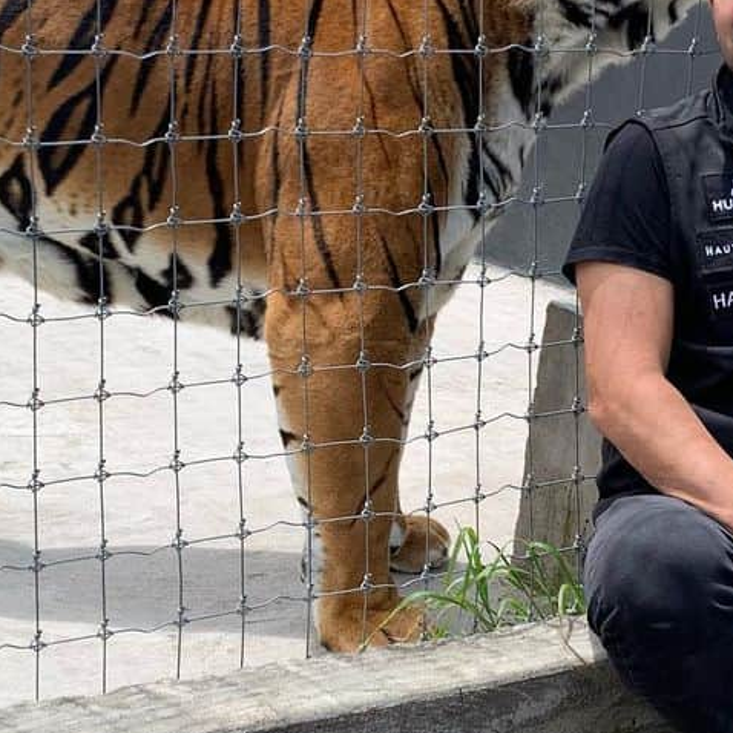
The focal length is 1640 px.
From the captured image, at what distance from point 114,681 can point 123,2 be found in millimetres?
1544

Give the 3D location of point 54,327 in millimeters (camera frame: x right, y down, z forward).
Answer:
(-1215, -151, 6403)

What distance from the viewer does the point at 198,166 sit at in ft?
12.6

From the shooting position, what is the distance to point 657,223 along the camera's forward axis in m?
2.65

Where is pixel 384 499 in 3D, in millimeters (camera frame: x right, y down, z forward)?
(39, 295, 3646)

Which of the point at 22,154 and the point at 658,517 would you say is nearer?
the point at 658,517

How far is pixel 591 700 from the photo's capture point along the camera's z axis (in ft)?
9.36

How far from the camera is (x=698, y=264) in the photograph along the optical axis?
2642 millimetres

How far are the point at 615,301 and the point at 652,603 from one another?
0.49 m

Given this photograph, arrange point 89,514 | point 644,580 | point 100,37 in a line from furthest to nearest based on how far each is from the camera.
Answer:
point 89,514, point 100,37, point 644,580

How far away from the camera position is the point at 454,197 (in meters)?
3.54

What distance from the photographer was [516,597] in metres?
3.35

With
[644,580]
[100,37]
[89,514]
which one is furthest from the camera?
[89,514]

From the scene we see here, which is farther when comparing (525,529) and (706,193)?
(525,529)

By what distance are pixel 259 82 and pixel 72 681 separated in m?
1.38

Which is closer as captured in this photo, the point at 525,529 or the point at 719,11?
the point at 719,11

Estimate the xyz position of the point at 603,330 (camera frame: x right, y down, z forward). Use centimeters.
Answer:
(38, -6, 263)

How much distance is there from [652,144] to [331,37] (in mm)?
1125

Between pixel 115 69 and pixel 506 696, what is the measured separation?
6.02 feet

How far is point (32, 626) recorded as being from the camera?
3.83m

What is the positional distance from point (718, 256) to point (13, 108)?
190 centimetres

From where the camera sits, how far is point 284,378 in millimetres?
3593

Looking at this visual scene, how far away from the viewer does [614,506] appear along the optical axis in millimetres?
2648
